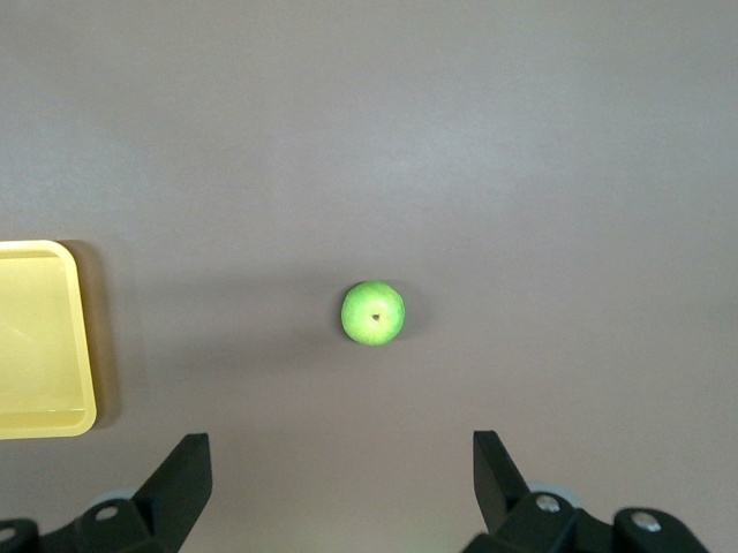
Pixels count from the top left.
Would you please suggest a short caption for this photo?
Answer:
Green apple near a yellow tray
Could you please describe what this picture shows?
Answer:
A green apple sits on a plain grey surface, with part of a yellow tray at the left edge and two black gripper fingers at the bottom.
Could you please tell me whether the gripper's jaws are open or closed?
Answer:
The gripper's jaws are open.
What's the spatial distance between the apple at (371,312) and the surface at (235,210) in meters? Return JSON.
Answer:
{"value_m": 0.217}
